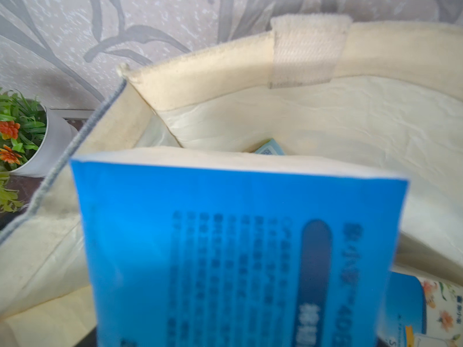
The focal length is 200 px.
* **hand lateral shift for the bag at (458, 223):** Right by 175 mm.
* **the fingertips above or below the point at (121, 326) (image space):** Above.
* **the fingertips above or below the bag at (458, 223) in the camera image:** Below.
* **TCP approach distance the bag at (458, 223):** 57 mm.
